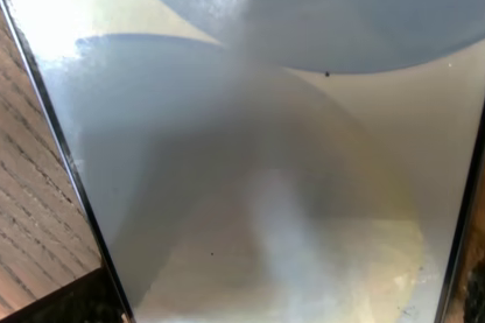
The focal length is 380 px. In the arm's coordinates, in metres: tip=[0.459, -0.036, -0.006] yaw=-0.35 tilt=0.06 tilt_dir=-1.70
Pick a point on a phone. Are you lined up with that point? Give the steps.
Phone: at (267, 79)
Spot straight below the gripper: (294, 289)
Error right in the picture: about -0.005 m
Error up in the picture: about 0.057 m
Picture right, in the arm's axes = (cos(yaw), sin(yaw)) = (cos(-0.35), sin(-0.35)) = (0.939, -0.343)
Picture up, in the arm's axes = (-sin(yaw), cos(yaw)) = (0.343, 0.939)
Move = error right * picture right + error up * picture up = -0.005 * (0.939, -0.343) + 0.057 * (0.343, 0.939) = (0.015, 0.055) m
Goal = tip + move = (0.459, -0.036) + (0.015, 0.055) = (0.474, 0.019) m
Length of the move = sqrt(0.015^2 + 0.055^2) = 0.057 m
Lined up (within 0.02 m)? 0.057 >= 0.02, so no
